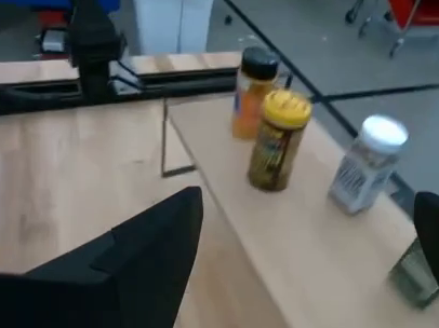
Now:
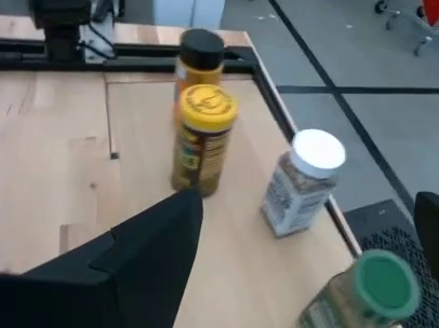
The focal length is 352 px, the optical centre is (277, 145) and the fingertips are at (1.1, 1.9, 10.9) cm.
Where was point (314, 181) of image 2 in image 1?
[382, 158]
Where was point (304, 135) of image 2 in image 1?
[370, 120]
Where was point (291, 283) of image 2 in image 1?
[373, 249]
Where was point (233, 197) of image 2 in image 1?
[305, 187]
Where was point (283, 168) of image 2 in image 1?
[355, 152]
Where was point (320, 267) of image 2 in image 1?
[394, 235]
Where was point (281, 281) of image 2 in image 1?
[365, 249]
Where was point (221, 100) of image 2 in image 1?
[298, 101]
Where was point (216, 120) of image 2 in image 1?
[298, 117]
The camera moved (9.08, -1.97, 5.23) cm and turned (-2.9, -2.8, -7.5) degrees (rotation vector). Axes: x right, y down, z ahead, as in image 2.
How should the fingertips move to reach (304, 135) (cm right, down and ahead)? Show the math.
In image 1: (370, 120)
Lens distortion: small
With the camera's turn undone = (370, 120) rotated by (2.9, 2.8, 7.5) degrees = (393, 115)
Parallax in x = 393 - 304 = 89 px
Pixels from centre = 393 - 277 = 116 px
Depth = (focal length * move right - pixels from centre * move ahead) / parallax = (352 * 9.08 - 116 * 5.23) / 89 = (3196.16 - 606.68) / 89 = 2589.48 / 89 = 29.1 cm
Right of the camera = (x - centre x) * depth / focal length = (304 - 277) * 29.1 / 352 = 2.2 cm
Down from the camera = (y - centre y) * depth / focal length = (135 - 145) * 29.1 / 352 = -0.8 cm
From the fingertips = (right, down, depth) - fingertips = (2.2, -0.8, 29.1) - (1.1, 1.9, 10.9) = (1.1, -2.7, 18.2) cm
Between the fingers? no
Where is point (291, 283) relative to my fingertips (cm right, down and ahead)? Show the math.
In image 1: (373, 249)
Lens distortion: small
With the camera's turn undone = (373, 249) rotated by (2.9, 2.8, 7.5) degrees = (377, 244)
Parallax in x = 377 - 291 = 86 px
Pixels from centre = 377 - 277 = 100 px
Depth = (focal length * move right - pixels from centre * move ahead) / parallax = (352 * 9.08 - 100 * 5.23) / 86 = (3196.16 - 523) / 86 = 2673.16 / 86 = 31.1 cm
Right of the camera = (x - centre x) * depth / focal length = (291 - 277) * 31.1 / 352 = 1.2 cm
Down from the camera = (y - centre y) * depth / focal length = (283 - 145) * 31.1 / 352 = 12.2 cm
From the fingertips = (right, down, depth) - fingertips = (1.2, 12.2, 31.1) - (1.1, 1.9, 10.9) = (0.1, 10.3, 20.2) cm
Between the fingers? no
